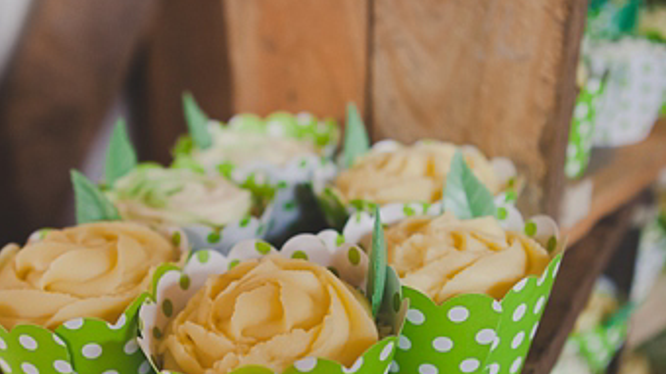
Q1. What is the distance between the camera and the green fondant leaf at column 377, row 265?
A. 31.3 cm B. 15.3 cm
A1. A

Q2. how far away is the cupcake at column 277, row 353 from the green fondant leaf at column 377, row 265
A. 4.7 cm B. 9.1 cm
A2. A

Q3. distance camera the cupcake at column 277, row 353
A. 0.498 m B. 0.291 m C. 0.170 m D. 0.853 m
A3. B

